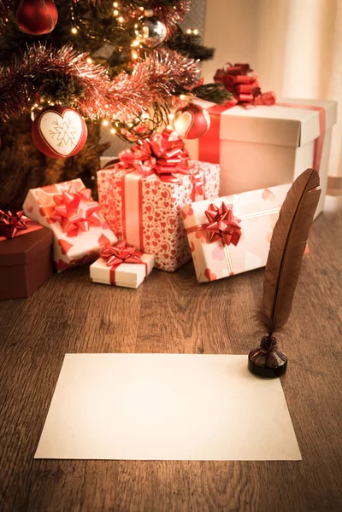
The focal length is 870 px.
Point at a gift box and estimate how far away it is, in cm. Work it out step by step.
Position in the image: (268, 142)
Opposite edges: (189, 151), (331, 136)
Apparent size = √((331 − 189)² + (151 − 136)²) = 143 px
Real size ≈ 28.0 cm
Distance from the camera = focal length × real size / apparent size = 870 × 28.0 / 143 = 170.3 cm
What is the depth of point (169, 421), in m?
1.230
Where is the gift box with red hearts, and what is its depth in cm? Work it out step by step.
Position in the image: (156, 196)
Opposite edges: (156, 264), (164, 133)
Apparent size = √((164 − 156)² + (264 − 133)²) = 131 px
Real size ≈ 24.3 cm
Distance from the camera = focal length × real size / apparent size = 870 × 24.3 / 131 = 161.4 cm
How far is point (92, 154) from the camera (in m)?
1.818
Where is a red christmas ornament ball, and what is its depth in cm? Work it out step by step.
Position in the image: (59, 131)
Opposite edges: (32, 125), (85, 138)
Apparent size = √((85 − 32)² + (138 − 125)²) = 55 px
Real size ≈ 9.0 cm
Distance from the camera = focal length × real size / apparent size = 870 × 9.0 / 55 = 142.4 cm
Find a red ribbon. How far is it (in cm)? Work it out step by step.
Position in the image: (162, 160)
Opposite edges: (125, 149), (203, 176)
Apparent size = √((203 − 125)² + (176 − 149)²) = 83 px
Real size ≈ 15.2 cm
Distance from the camera = focal length × real size / apparent size = 870 × 15.2 / 83 = 159.3 cm
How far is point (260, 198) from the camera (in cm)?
161.5
